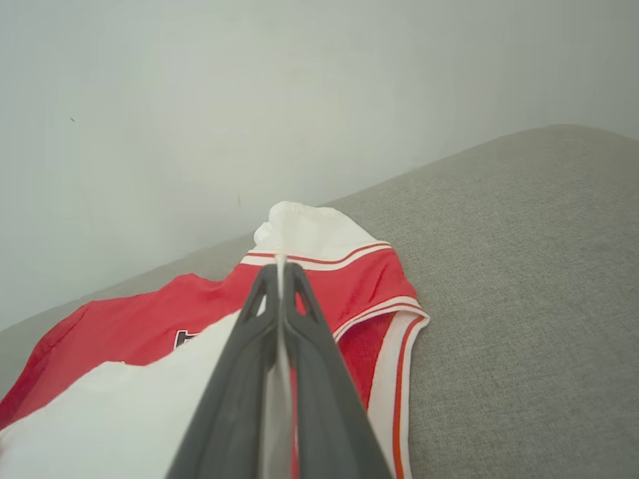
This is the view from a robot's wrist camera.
Question: Checking: how far is the spot at pixel (194, 214) from my camera right now? Give it in centimetres.
Answer: About 61.2 cm from the camera.

Question: The spot at pixel (588, 340): less than 10 cm from camera?
Answer: No.

Question: please estimate depth for the spot at pixel (409, 370)
Give it in centimetres.
Answer: Maybe 18.9 cm.

Question: Tell me the distance from the viewpoint to the spot at pixel (576, 99). Give it in centimetres.
Answer: 53.0 cm from the camera.

